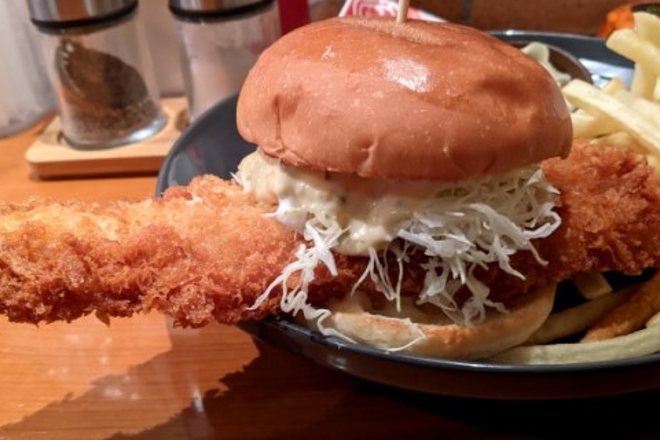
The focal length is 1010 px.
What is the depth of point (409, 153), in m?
0.310
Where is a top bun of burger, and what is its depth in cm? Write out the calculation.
Position in the image: (402, 101)
Opposite edges: (242, 92), (567, 112)
Apparent size = √((567 − 242)² + (112 − 92)²) = 326 px
Physical size ≈ 10.3 cm
Distance from the camera = focal length × physical size / apparent size = 1010 × 10.3 / 326 = 31.9 cm
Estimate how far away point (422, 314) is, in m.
0.332
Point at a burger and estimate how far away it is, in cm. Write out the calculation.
Position in the image: (406, 175)
Opposite edges: (323, 21), (502, 348)
Apparent size = √((502 − 323)² + (348 − 21)²) = 373 px
Physical size ≈ 12.0 cm
Distance from the camera = focal length × physical size / apparent size = 1010 × 12.0 / 373 = 32.5 cm
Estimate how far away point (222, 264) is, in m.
0.327
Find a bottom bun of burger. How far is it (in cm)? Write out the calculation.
Position in the image: (439, 327)
Opposite edges: (326, 325), (541, 325)
Apparent size = 541 − 326 = 215 px
Physical size ≈ 6.8 cm
Distance from the camera = focal length × physical size / apparent size = 1010 × 6.8 / 215 = 31.9 cm
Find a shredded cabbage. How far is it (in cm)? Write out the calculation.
Position in the image: (426, 231)
Opposite edges: (259, 297), (558, 217)
Apparent size = √((558 − 259)² + (297 − 217)²) = 310 px
Physical size ≈ 10.0 cm
Distance from the camera = focal length × physical size / apparent size = 1010 × 10.0 / 310 = 32.6 cm
